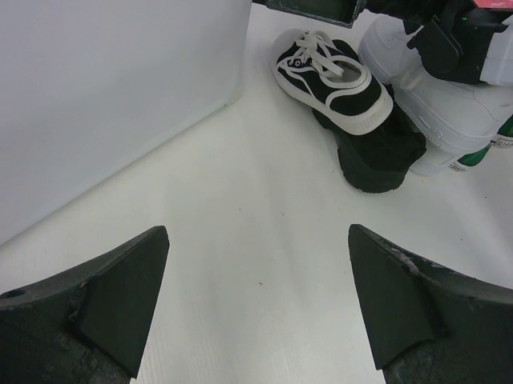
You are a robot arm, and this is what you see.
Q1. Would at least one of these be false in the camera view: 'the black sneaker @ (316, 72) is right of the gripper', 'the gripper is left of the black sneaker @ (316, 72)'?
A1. no

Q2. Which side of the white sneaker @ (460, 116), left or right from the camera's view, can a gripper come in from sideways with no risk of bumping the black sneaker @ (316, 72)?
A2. right

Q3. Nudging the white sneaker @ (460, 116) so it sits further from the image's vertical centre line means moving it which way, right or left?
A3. right

